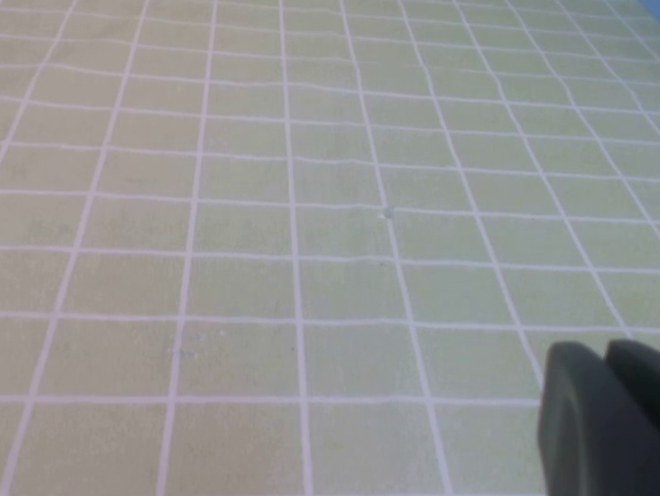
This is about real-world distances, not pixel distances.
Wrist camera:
Going straight from the point at column 44, row 325 to the point at column 486, row 382 covers 186 mm.
Looking through the camera, the point at column 44, row 325 is about 290 mm away.
The vector from the point at column 59, row 157 to the point at column 54, row 269 has a length of 87 mm.
The camera sees the point at column 486, row 382 at a depth of 294 mm.
Between the point at column 213, row 422 and the point at column 391, row 458, the distance is 68 mm.
Between the point at column 54, row 269 and the point at column 59, row 157, the lens is nearest to the point at column 54, row 269.
Comparing the point at column 213, row 422 with the point at column 38, row 130, the nearer to the camera is the point at column 213, row 422.
Measured from the camera, the point at column 391, row 458 is 260 mm away.
